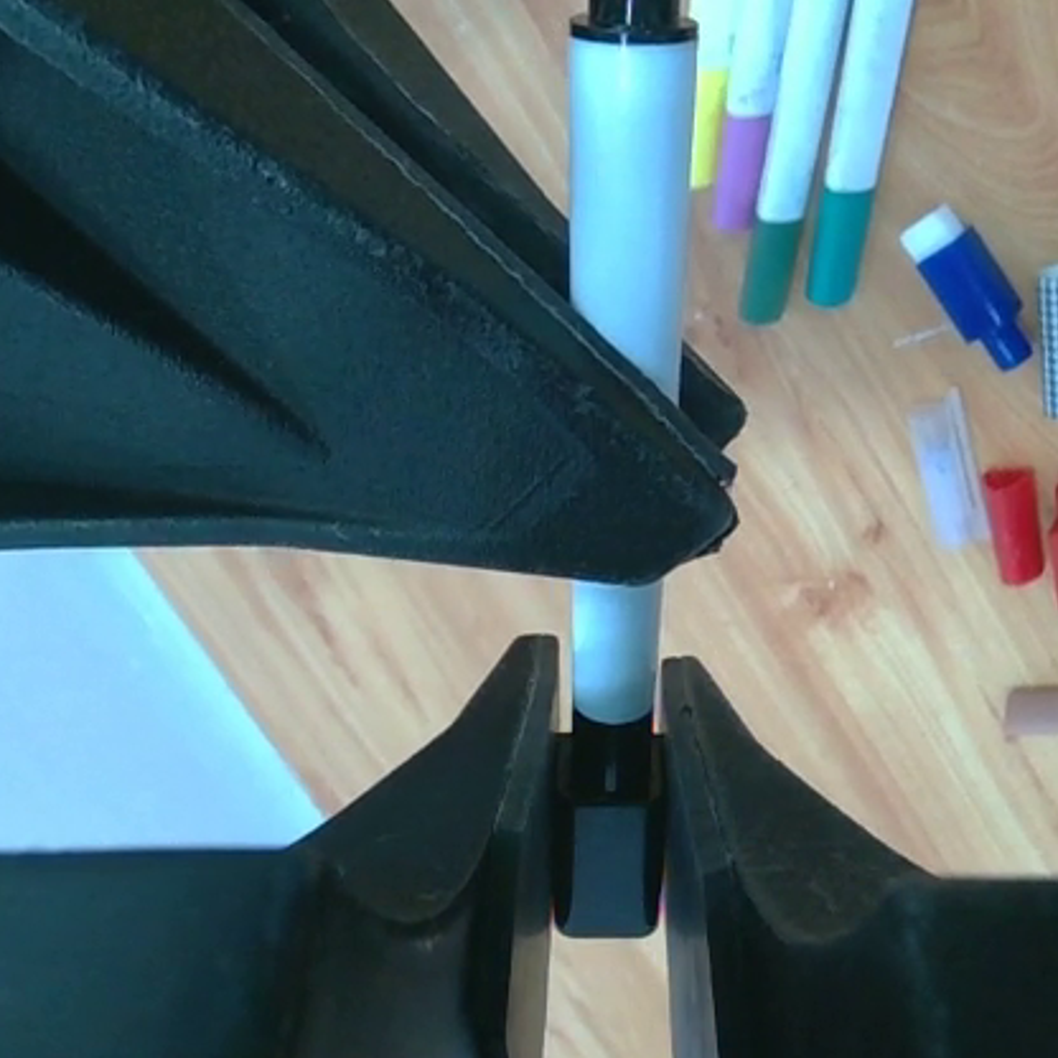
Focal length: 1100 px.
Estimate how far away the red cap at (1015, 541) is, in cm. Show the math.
Actual size ≈ 3.1 cm
Endpoints: (1007, 468), (1021, 584)
Apparent size = sqrt((1021 - 1007)^2 + (584 - 468)^2) = 117 px
Distance from the camera = focal length * actual size / apparent size = 1100 * 3.1 / 117 = 29.1 cm
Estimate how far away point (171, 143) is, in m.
0.077
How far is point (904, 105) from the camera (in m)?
0.252
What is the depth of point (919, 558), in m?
0.316
